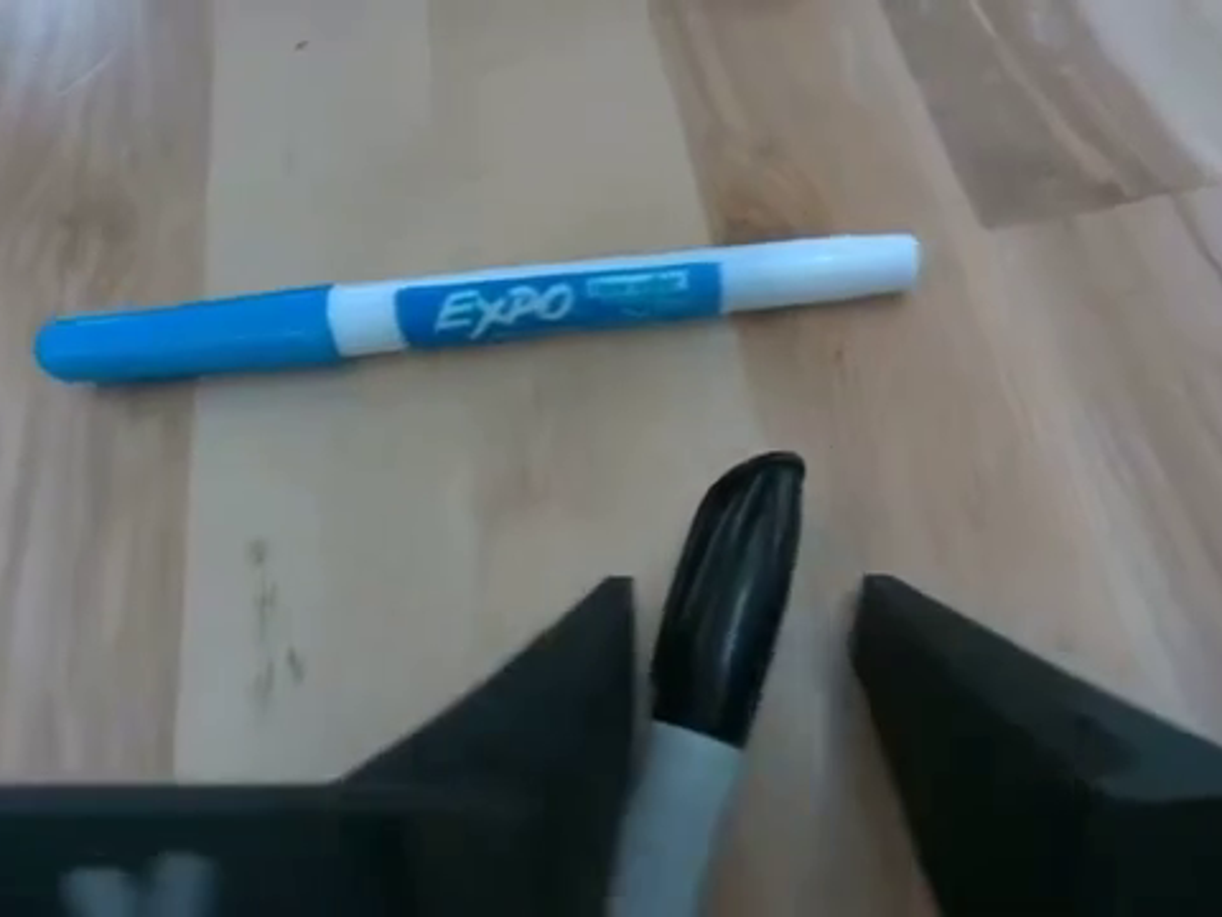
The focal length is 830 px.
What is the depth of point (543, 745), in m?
0.061
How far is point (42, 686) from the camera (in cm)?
9.1
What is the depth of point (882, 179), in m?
0.108
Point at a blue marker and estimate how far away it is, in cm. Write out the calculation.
Pixel: (314, 327)
Edge pixels: (40, 359), (920, 252)
Apparent size = sqrt((920 - 40)^2 + (359 - 252)^2) = 886 px
Physical size: about 10.6 cm
Distance = focal length * physical size / apparent size = 830 * 10.6 / 886 = 9.9 cm
